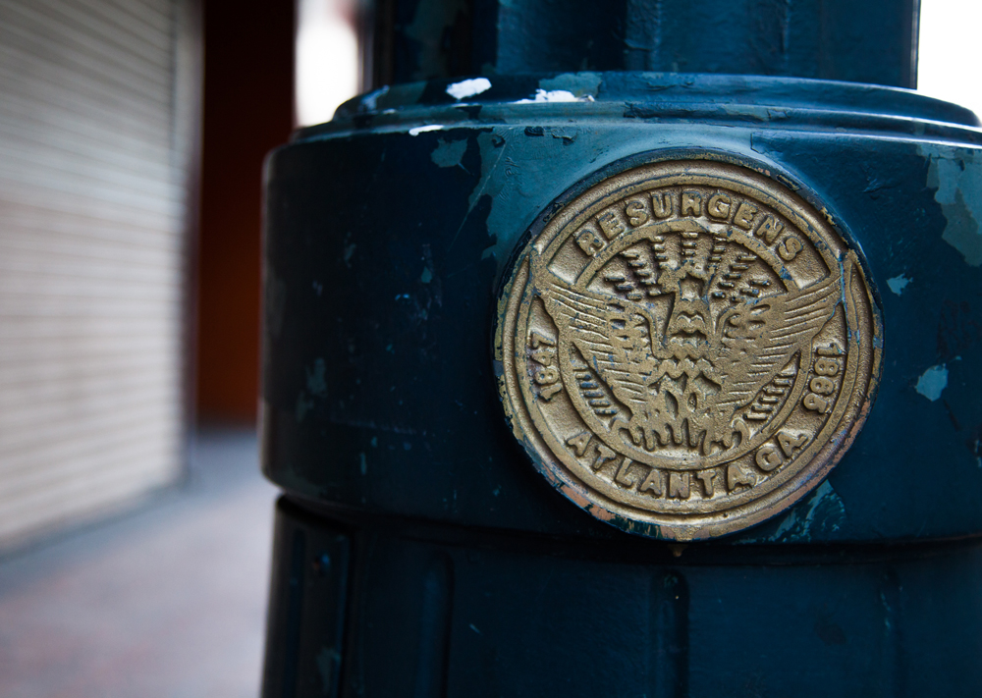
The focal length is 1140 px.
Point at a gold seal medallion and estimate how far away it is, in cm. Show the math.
Position in the image: (687, 349)
Edge pixels: (502, 384), (876, 310)
Size in pixels = √((876 - 502)² + (384 - 310)²) = 381 px
Physical size ≈ 14.8 cm
Distance = focal length · physical size / size in pixels = 1140 · 14.8 / 381 = 44.3 cm
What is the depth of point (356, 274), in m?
0.471
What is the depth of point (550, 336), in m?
0.445
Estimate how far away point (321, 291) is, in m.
0.484
